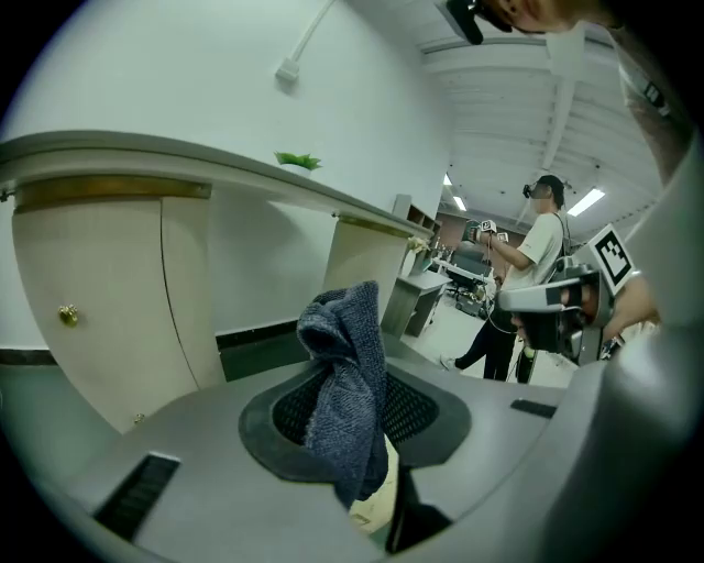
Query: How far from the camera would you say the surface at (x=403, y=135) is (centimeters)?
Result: 99.8 cm
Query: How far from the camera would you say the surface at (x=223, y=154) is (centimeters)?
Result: 11.2 cm
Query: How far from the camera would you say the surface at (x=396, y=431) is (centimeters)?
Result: 6.8 cm
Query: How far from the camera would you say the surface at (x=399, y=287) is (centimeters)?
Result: 127.1 cm
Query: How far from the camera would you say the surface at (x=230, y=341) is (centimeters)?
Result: 72.5 cm
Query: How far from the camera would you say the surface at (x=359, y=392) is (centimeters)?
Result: 7.4 cm
